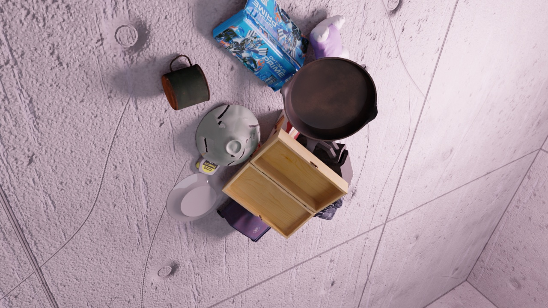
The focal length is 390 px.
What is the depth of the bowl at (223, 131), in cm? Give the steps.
Edge pixels: (195, 135), (260, 134)
Real size ≈ 16.5 cm
Size in pixels = √((260 - 195)² + (135 - 134)²) = 65 px
Depth = focal length × real size / size in pixels = 390 × 16.5 / 65 = 99.0 cm
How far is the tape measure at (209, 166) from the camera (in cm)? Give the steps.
Edge pixels: (196, 162), (215, 172)
Real size ≈ 5.7 cm
Size in pixels = √((215 - 196)² + (172 - 162)²) = 21 px
Depth = focal length × real size / size in pixels = 390 × 5.7 / 21 = 105.9 cm
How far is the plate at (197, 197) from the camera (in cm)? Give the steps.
Edge pixels: (167, 197), (221, 197)
Real size ≈ 15.2 cm
Size in pixels = 221 - 167 = 54 px
Depth = focal length × real size / size in pixels = 390 × 15.2 / 54 = 109.8 cm
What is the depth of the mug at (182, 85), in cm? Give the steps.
Edge pixels: (176, 56), (192, 106)
Real size ≈ 11.3 cm
Size in pixels = √((192 - 176)² + (106 - 56)²) = 52 px
Depth = focal length × real size / size in pixels = 390 × 11.3 / 52 = 84.8 cm
